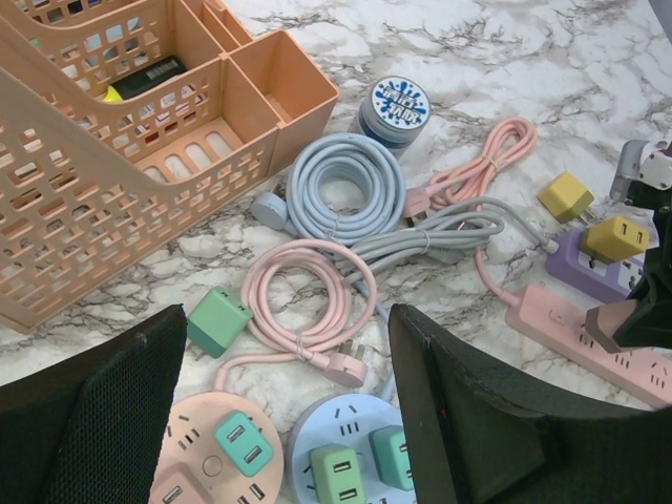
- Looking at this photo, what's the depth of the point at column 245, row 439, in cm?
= 30.1
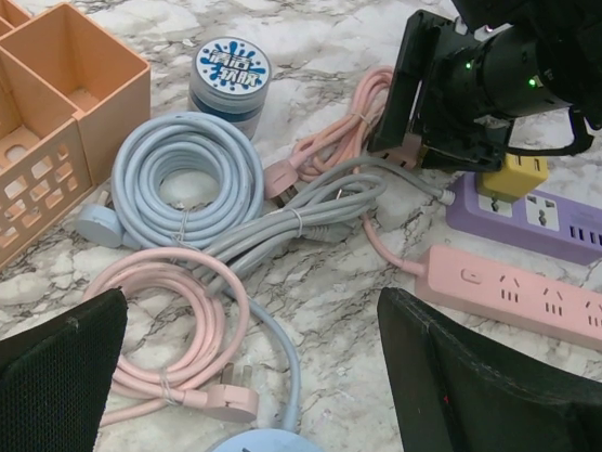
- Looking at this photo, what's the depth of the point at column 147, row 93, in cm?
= 34.5
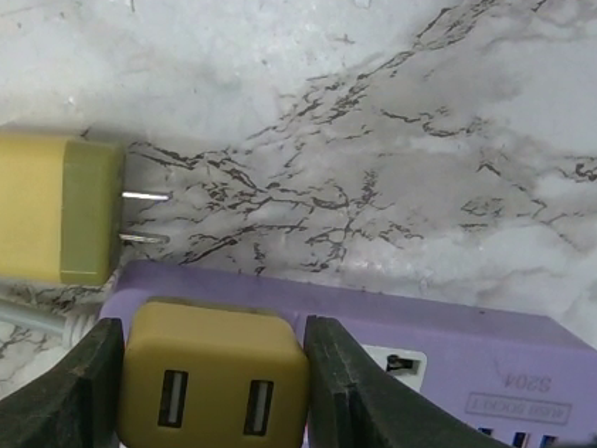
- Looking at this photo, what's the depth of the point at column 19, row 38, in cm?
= 18.0
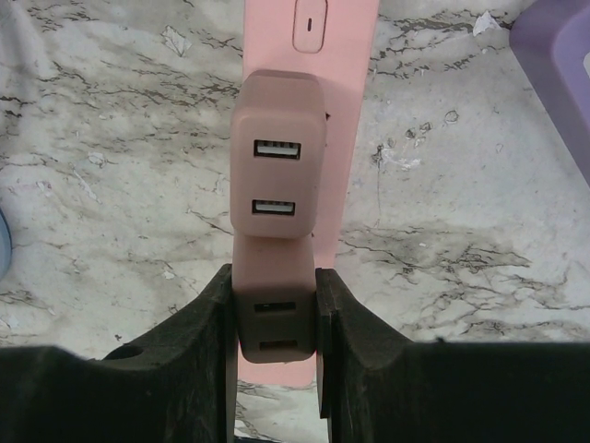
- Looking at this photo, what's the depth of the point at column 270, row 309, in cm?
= 12.0
